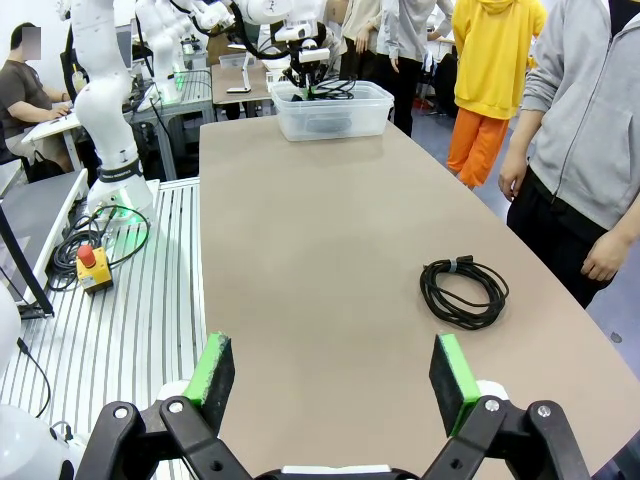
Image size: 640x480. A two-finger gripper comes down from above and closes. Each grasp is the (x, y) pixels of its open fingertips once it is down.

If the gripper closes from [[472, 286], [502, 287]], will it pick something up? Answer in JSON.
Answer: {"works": true}

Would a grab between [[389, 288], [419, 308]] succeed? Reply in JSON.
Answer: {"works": false, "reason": "misses"}

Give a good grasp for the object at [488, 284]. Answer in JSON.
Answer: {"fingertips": [[416, 304], [468, 296]]}

